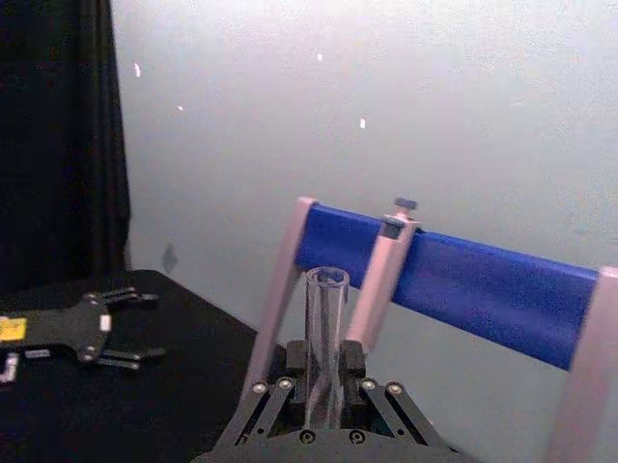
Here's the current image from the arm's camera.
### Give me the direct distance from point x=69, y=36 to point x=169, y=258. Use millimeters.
548

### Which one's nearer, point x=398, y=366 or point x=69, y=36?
point x=398, y=366

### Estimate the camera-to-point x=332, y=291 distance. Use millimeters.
138

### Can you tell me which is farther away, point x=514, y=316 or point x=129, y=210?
point x=129, y=210

